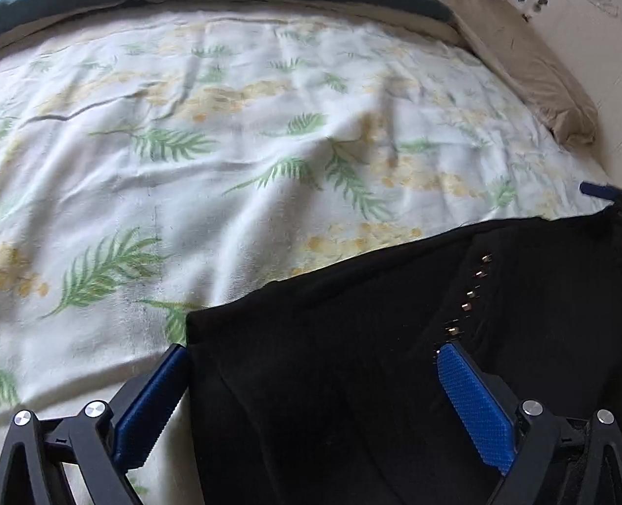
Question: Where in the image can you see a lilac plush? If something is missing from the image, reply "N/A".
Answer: N/A

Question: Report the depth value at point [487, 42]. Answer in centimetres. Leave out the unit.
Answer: 47.6

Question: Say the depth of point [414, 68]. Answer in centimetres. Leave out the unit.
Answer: 34.9

